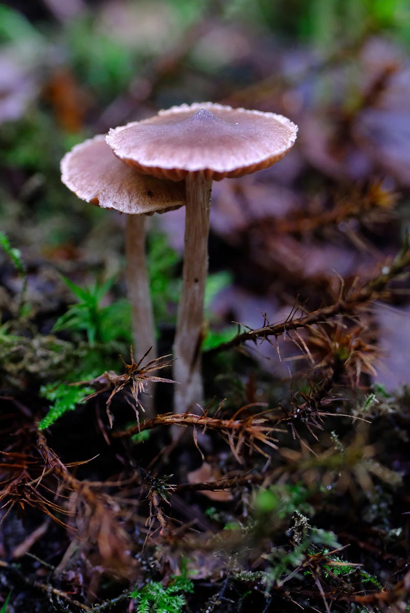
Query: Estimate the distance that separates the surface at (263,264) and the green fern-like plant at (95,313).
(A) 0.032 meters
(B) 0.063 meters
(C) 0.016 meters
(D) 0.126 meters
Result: (B)
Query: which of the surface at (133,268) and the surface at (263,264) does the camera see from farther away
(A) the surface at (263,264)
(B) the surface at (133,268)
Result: (A)
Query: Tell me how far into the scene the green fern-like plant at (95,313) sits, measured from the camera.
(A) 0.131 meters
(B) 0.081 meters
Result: (A)
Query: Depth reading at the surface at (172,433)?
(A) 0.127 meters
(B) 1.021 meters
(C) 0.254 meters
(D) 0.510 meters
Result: (A)
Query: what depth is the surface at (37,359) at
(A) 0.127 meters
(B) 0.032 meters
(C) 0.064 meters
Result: (A)
